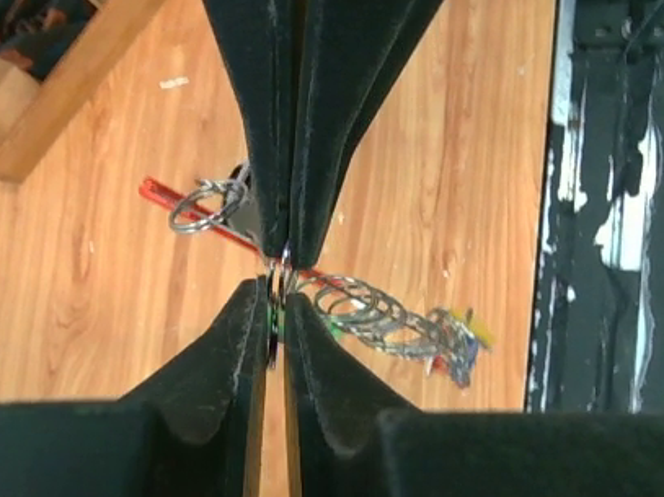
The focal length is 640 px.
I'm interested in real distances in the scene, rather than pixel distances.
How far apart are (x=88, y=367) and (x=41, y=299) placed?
0.077 meters

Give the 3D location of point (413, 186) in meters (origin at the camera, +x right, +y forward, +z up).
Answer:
(0.058, 0.468, 0.045)

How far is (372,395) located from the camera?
0.088 m

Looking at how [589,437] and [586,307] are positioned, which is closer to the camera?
[589,437]

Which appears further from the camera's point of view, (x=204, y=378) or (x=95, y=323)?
(x=95, y=323)

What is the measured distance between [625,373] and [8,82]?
1.820ft

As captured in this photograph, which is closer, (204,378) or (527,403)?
(204,378)

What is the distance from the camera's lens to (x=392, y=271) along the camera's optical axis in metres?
0.466

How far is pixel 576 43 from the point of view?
0.448m

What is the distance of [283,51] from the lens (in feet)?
0.351

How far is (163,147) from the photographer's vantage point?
0.521 meters

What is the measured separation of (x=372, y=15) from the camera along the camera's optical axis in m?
0.098

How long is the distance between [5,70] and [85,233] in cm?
17.8

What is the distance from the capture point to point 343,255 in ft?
1.563

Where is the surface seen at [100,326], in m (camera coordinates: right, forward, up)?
(-0.194, 0.521, -0.066)

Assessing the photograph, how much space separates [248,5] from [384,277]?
0.376 m

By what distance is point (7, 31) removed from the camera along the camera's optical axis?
0.491m
